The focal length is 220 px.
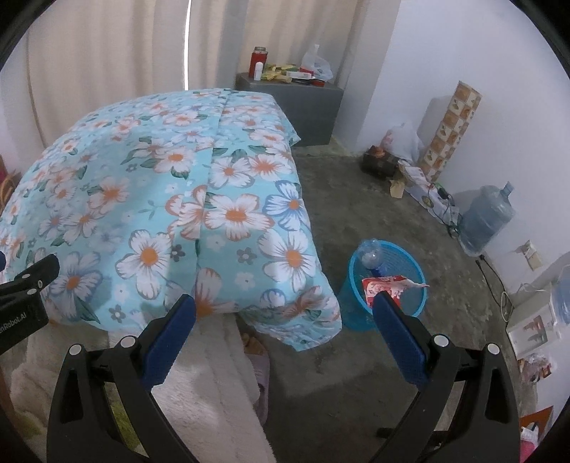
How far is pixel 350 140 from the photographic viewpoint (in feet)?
4.263

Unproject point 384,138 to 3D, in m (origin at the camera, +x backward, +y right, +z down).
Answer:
(-1.263, 0.685, -0.649)

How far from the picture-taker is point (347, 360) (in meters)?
0.578

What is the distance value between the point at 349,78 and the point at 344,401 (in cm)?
165.0

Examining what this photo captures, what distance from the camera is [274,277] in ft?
0.648

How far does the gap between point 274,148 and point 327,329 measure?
0.309 m

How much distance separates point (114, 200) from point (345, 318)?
647 mm

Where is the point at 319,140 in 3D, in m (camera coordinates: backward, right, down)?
(-1.299, 0.238, -0.605)

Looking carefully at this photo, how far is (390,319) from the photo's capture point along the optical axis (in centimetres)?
8.7

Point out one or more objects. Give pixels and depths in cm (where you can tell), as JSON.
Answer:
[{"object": "blue trash basket", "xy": [349, 292], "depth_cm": 54.0}, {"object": "red-and-white wrapper", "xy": [388, 285]}, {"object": "big water jug", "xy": [488, 217]}, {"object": "dark grey cabinet", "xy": [310, 107], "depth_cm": 106.8}, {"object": "clear plastic bottle", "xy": [371, 253]}]

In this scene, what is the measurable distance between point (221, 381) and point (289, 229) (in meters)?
0.190

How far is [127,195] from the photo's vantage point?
0.216 meters

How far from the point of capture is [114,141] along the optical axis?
290mm

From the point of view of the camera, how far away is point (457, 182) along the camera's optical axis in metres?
1.095

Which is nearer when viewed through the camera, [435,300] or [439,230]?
[435,300]

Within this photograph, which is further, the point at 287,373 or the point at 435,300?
the point at 435,300

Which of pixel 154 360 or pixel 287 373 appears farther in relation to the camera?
pixel 287 373

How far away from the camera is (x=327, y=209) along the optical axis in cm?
96.4
